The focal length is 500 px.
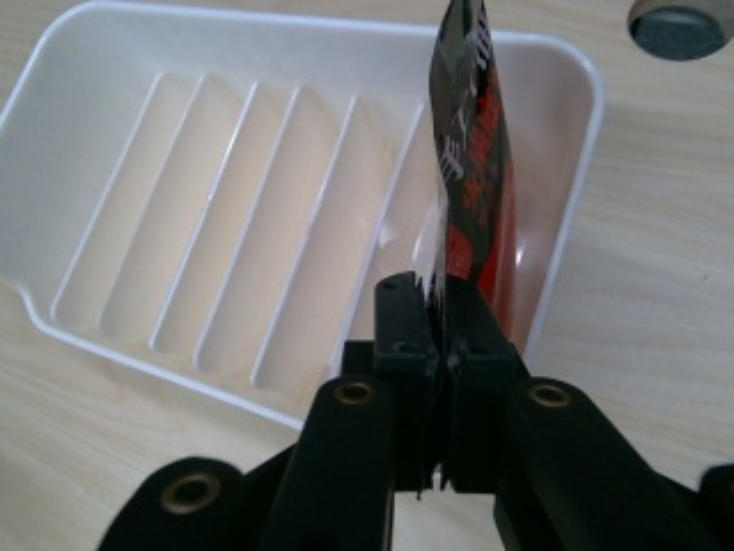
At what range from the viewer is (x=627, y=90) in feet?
0.79

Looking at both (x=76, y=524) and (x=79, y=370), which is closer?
(x=76, y=524)

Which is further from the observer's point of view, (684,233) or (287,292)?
(684,233)

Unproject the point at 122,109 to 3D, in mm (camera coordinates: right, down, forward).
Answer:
(-119, -81, 243)

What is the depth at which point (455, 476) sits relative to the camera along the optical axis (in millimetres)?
78

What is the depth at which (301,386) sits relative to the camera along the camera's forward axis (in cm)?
19.2

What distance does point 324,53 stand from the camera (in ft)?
0.64

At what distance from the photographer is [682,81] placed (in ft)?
0.77

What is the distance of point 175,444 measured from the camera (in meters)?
0.25

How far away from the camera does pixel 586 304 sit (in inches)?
8.58

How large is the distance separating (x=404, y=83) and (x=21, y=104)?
0.17 m

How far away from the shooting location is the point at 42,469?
0.27 m

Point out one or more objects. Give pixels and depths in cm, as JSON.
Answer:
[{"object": "white ribbed tray", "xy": [26, 196], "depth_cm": 22.1}]

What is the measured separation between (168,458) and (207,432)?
2.4 cm

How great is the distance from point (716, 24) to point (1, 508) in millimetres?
449

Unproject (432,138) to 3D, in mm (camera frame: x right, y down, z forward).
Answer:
(26, -55, 200)

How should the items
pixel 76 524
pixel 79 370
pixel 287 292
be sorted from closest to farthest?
pixel 287 292 < pixel 76 524 < pixel 79 370

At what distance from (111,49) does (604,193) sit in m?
0.24
